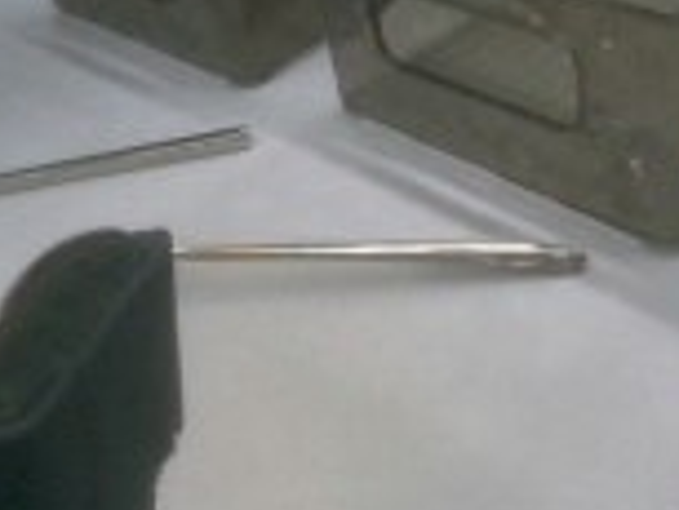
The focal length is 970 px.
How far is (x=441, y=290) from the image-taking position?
0.930 ft

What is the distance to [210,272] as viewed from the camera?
1.009 ft

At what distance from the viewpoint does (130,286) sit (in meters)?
0.085

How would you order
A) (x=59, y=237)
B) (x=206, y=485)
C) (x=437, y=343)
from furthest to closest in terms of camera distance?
(x=59, y=237) → (x=437, y=343) → (x=206, y=485)

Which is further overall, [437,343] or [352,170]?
[352,170]

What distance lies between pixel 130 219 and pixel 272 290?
69mm

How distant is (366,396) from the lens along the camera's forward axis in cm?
25.7

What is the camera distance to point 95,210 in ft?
1.125

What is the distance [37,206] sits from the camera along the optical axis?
350mm

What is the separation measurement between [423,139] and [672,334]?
0.119 m

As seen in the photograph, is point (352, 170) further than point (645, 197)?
Yes

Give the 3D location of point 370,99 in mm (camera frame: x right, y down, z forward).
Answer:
(12, -56, 346)

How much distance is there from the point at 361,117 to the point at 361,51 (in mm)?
31

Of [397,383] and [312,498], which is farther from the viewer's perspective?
[397,383]

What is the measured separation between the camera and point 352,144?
0.348m

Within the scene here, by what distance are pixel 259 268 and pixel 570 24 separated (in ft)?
0.395

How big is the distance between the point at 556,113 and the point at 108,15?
0.228m

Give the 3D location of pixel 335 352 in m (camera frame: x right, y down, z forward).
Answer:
(-0.001, 0.027, 0.271)

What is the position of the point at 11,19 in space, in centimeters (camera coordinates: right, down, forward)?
(-15.8, -11.4, 47.2)

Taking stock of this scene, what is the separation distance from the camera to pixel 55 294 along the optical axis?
0.272 feet

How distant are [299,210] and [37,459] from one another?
0.848ft

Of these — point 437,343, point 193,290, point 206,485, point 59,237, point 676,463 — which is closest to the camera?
point 676,463

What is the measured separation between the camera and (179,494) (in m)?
0.244
